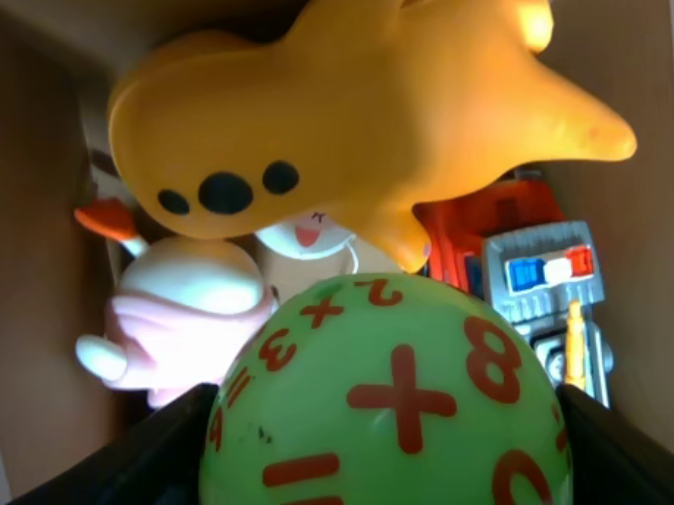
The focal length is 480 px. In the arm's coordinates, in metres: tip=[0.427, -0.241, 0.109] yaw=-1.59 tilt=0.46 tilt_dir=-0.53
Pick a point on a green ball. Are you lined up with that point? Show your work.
Green ball: at (385, 404)
Spot straight below the gripper: (374, 410)
Error right in the picture ≈ -0.004 m
Error up in the picture ≈ 0.012 m
Picture right, in the arm's axes = (cos(yaw), sin(yaw)) = (cos(-1.59), sin(-1.59)) = (-0.019, -1.000)
Picture up, in the arm's axes = (-sin(yaw), cos(yaw)) = (1.000, -0.019)
Move = error right × picture right + error up × picture up = -0.004 × (-0.019, -1.000) + 0.012 × (1.000, -0.019) = (0.012, 0.004) m
Target = tip + move = (0.427, -0.241) + (0.012, 0.004) = (0.439, -0.237) m
Length of the move = √(0.012² + 0.004²) = 0.013 m
Lined up (within 0.02 m)? 0.013 < 0.02, so yes
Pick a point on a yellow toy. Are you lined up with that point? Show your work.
Yellow toy: at (356, 121)
Spot straight below the gripper: (374, 410)
Error right in the picture ≈ 0.004 m
Error up in the picture ≈ 0.064 m
Picture right, in the arm's axes = (cos(yaw), sin(yaw)) = (cos(-1.59), sin(-1.59)) = (-0.019, -1.000)
Picture up, in the arm's axes = (-sin(yaw), cos(yaw)) = (1.000, -0.019)
Move = error right × picture right + error up × picture up = 0.004 × (-0.019, -1.000) + 0.064 × (1.000, -0.019) = (0.064, -0.005) m
Target = tip + move = (0.427, -0.241) + (0.064, -0.005) = (0.491, -0.246) m
Length of the move = √(0.064² + (-0.005)²) = 0.064 m
Lined up (within 0.02 m)? 0.064 ≥ 0.02, so no
